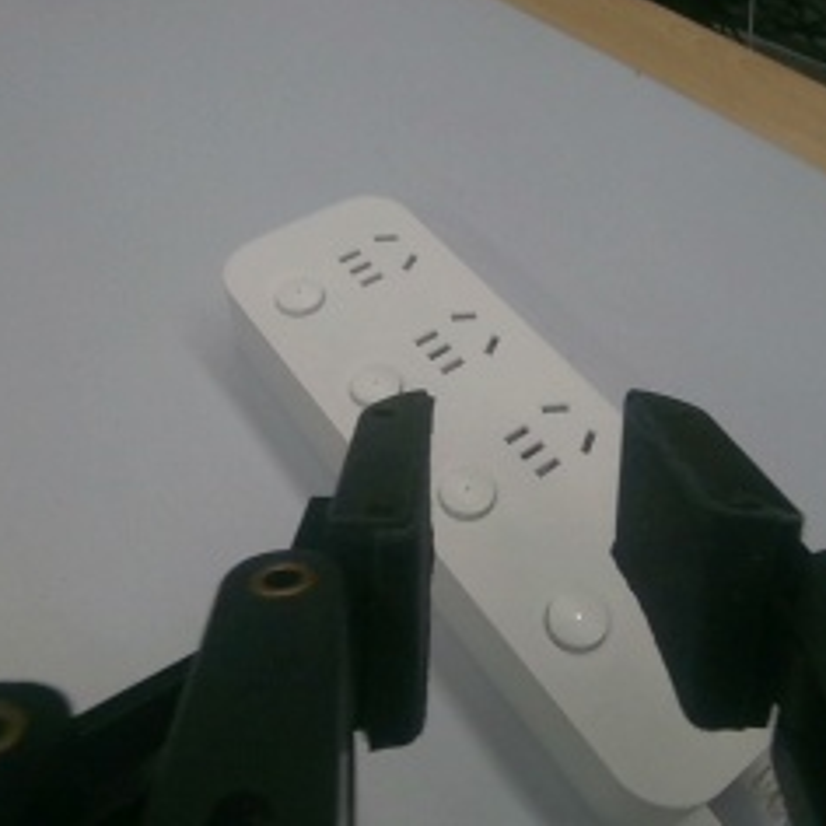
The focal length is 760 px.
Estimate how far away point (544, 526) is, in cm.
19.0
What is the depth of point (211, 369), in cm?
25.4
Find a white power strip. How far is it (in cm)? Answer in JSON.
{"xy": [369, 316], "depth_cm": 22.8}
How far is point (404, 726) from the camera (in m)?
0.076
